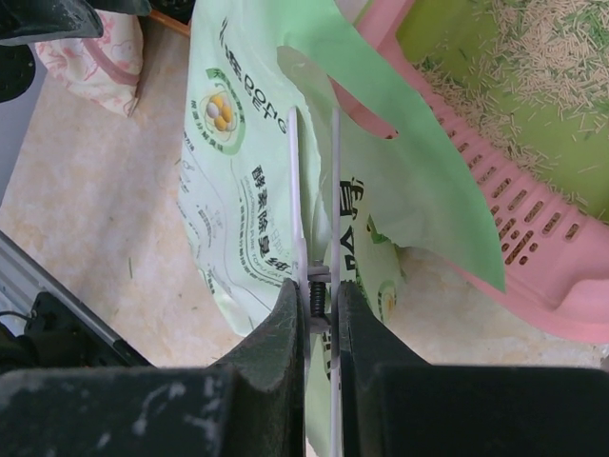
The camera is separated from the spot at pixel x=122, y=297 by 532 millimetres.
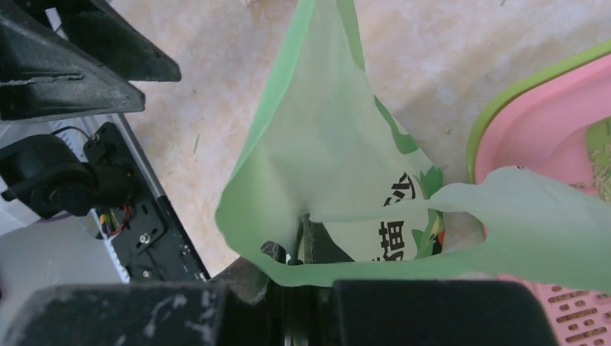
The camera is separated from the spot at pixel x=15, y=67 by 188 millimetres.
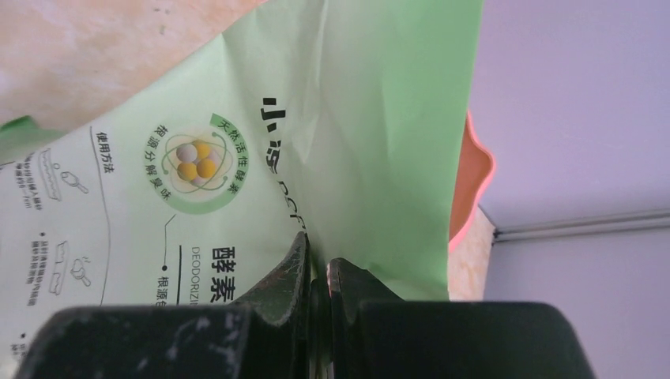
The camera is separated from the spot at pixel x=284, y=144 by 136 millimetres.
